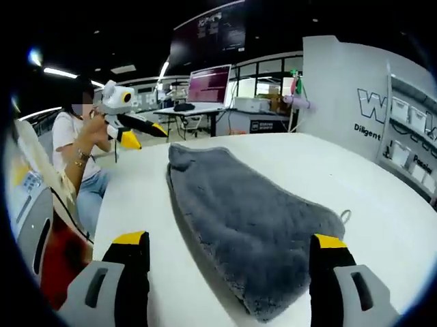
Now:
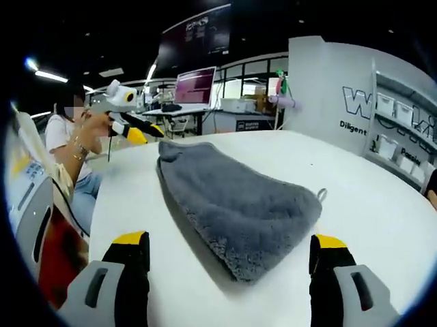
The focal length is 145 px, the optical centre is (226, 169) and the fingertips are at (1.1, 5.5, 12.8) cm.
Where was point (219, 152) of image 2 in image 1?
[235, 158]
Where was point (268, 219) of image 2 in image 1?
[290, 248]
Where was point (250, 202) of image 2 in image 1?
[271, 225]
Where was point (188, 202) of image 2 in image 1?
[202, 226]
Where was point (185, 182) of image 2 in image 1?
[198, 198]
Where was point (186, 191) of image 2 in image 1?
[199, 211]
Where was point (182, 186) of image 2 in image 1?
[195, 204]
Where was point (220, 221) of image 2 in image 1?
[238, 253]
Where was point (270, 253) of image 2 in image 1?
[292, 291]
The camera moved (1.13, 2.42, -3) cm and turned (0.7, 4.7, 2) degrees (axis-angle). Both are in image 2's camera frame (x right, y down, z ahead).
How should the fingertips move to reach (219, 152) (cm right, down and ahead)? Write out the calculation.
Same point in image 1: (235, 158)
Lens distortion: small
Without the rotation = (235, 158) rotated by (-0.7, -4.7, -2) degrees = (223, 160)
Disparity in y = 160 - 152 = 8 px, too small to triangulate
Depth by eye ≈ 36.6 cm
Right of the camera ≈ -1.7 cm
Down from the camera ≈ -4.5 cm
Offset = (right, down, depth) - fingertips = (-1.7, -4.5, 36.6) - (1.1, 5.5, 12.8) = (-2.8, -10.0, 23.8) cm
Between the fingers? no
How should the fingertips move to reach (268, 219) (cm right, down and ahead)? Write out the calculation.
Same point in image 1: (290, 248)
Lens distortion: too large to triangulate
Depth by eye ≈ 16.0 cm
Right of the camera ≈ 4.9 cm
Down from the camera ≈ 5.9 cm
Offset = (right, down, depth) - fingertips = (4.9, 5.9, 16.0) - (1.1, 5.5, 12.8) = (3.8, 0.4, 3.2) cm
Between the fingers? no
